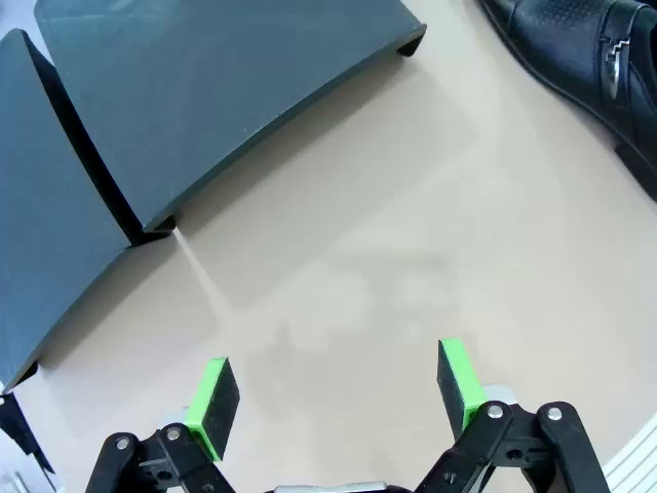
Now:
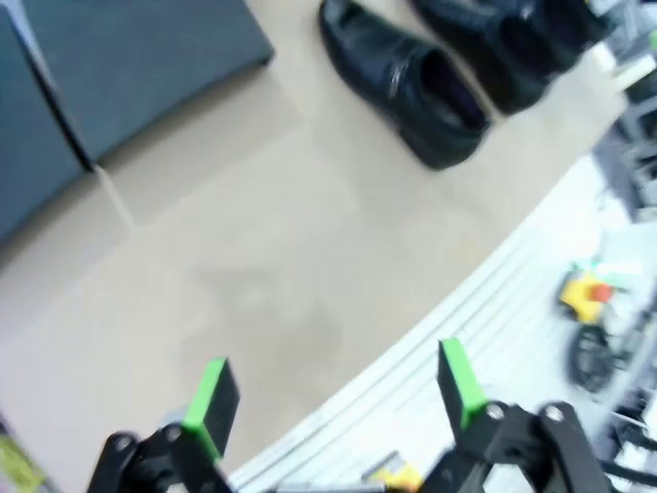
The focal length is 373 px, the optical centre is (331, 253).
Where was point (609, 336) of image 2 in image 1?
out of view
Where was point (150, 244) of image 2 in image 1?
[254, 342]
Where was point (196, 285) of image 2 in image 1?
[324, 402]
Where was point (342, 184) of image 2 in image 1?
[545, 239]
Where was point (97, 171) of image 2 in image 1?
[174, 235]
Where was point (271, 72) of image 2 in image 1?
[418, 64]
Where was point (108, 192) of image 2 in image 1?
[189, 264]
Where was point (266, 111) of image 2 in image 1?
[419, 126]
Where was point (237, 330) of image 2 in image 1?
[384, 463]
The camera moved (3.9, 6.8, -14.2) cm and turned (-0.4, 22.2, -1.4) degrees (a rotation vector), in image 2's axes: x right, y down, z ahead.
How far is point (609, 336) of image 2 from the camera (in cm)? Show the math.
Match in image 1: out of view, so can't triangulate
Estimated depth: about 64.8 cm
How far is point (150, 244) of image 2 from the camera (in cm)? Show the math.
Match in image 1: (254, 342)
Lens distortion: too large to triangulate
Estimated depth: about 36.0 cm
